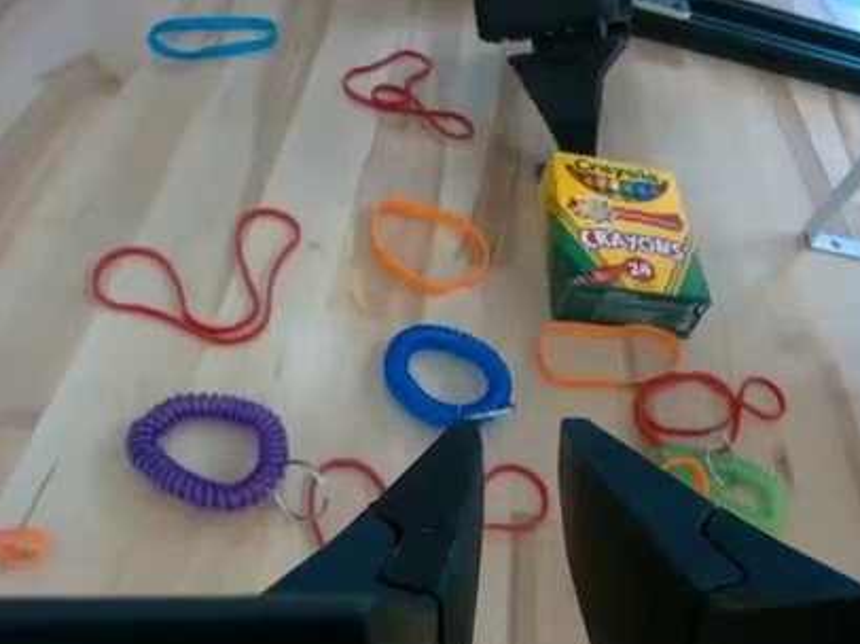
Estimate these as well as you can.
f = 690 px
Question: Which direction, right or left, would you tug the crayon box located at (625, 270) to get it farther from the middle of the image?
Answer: right

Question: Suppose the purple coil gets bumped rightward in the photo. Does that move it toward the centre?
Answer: yes

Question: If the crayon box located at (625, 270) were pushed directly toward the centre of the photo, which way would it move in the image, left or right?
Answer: left

